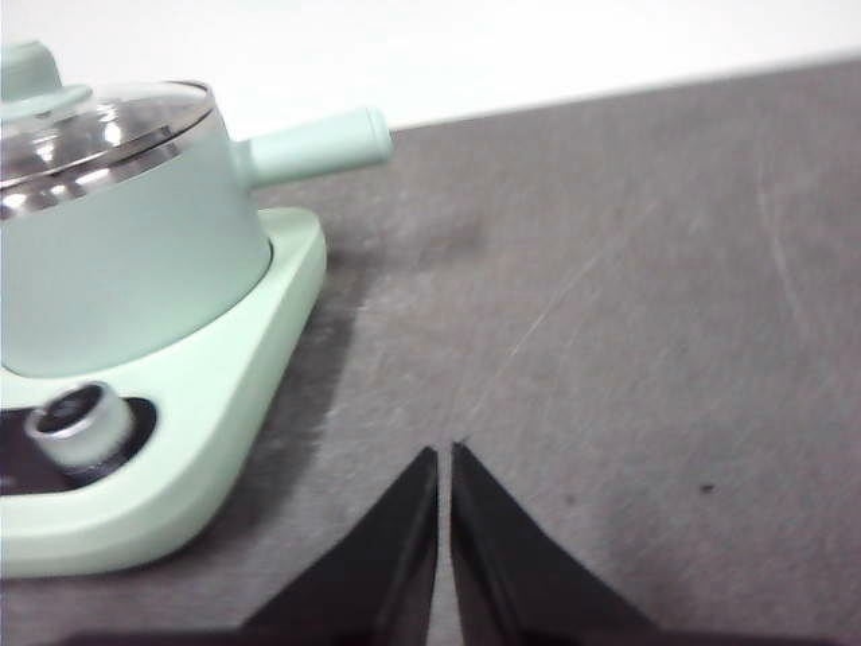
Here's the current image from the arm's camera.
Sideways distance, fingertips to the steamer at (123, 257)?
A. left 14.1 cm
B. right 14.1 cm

A

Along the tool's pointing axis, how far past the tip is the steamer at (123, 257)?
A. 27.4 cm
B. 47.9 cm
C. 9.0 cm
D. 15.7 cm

D

